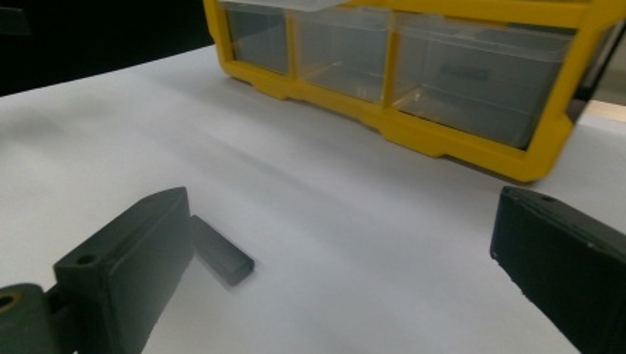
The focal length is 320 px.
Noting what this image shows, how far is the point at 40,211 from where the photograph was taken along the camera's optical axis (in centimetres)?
23.2

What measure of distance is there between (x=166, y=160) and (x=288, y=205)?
129 millimetres

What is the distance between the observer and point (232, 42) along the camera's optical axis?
0.412 metres

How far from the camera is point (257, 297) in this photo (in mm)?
171

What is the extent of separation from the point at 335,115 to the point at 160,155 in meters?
0.174

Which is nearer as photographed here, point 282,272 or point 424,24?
point 282,272

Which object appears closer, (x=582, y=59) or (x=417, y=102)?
(x=582, y=59)

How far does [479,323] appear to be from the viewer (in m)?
0.153

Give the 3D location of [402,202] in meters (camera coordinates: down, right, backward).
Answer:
(0.018, 0.063, -0.225)

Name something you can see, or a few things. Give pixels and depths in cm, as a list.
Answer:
- black bar (220, 260): 18.4 cm
- yellow-and-black drawer organizer (412, 126): 26.7 cm

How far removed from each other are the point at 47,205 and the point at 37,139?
12.8cm

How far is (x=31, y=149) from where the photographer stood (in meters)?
0.303

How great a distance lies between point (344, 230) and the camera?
8.12 inches

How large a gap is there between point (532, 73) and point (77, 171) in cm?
35.3

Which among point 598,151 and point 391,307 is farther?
point 598,151

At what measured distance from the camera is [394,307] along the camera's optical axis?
162mm

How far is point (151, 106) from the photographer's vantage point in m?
0.377

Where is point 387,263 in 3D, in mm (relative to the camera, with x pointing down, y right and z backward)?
(50, 43, -184)
